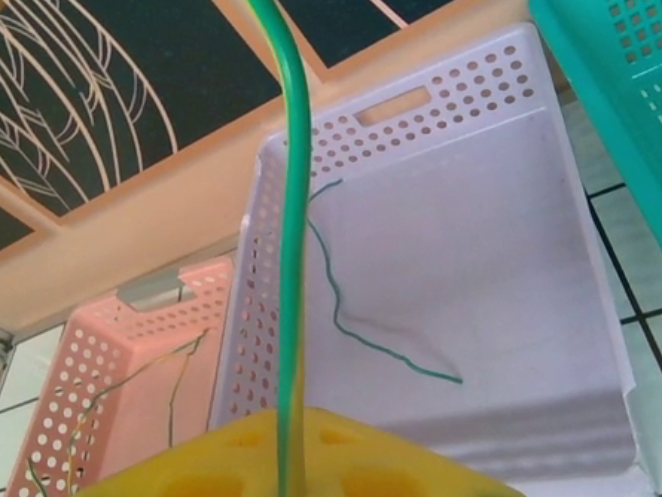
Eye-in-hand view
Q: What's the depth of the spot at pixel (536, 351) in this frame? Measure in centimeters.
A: 39.2 centimeters
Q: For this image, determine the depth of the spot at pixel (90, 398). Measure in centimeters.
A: 55.4 centimeters
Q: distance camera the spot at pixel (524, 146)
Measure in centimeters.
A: 48.6 centimeters
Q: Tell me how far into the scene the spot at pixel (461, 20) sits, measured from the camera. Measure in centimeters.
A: 47.3 centimeters
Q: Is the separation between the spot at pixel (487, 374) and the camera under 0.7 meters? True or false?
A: true
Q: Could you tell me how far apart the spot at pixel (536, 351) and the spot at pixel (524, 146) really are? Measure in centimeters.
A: 17.8 centimeters
